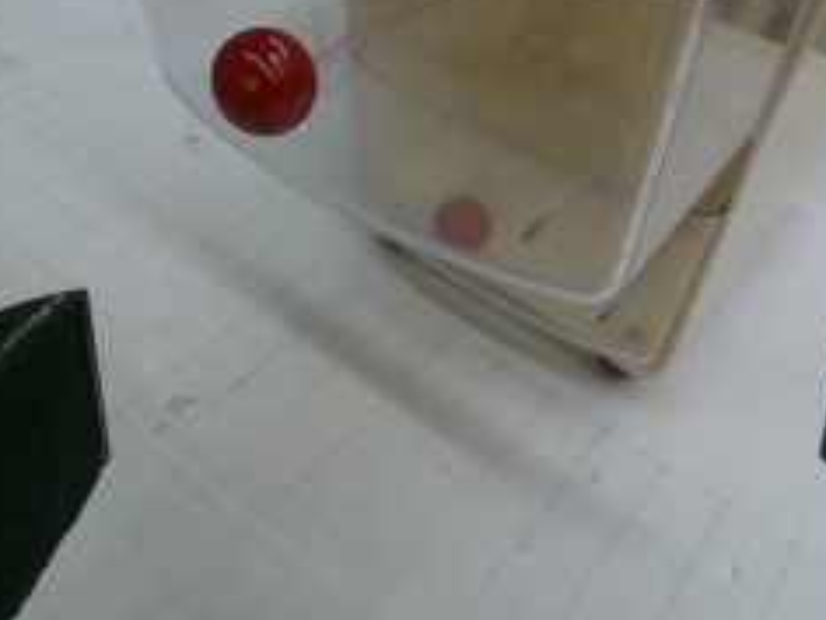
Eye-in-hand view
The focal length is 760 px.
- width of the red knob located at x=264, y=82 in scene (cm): 1.7
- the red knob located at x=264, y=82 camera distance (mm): 119
